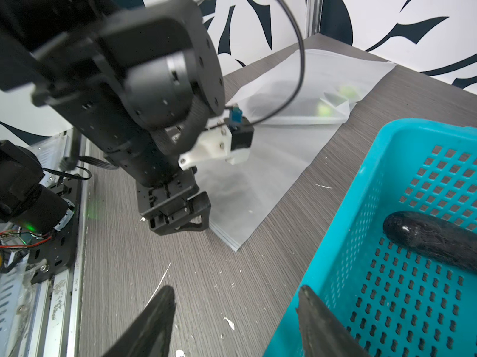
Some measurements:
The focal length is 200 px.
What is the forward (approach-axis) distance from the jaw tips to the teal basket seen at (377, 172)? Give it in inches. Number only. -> 4.4
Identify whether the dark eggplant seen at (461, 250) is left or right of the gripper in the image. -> right
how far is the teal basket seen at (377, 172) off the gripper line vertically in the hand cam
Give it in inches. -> up by 0.3
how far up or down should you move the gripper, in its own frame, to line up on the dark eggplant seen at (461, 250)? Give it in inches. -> down by 2.1
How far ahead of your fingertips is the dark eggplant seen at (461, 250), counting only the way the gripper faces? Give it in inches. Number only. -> 3.2
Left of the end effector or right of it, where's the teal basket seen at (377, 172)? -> right
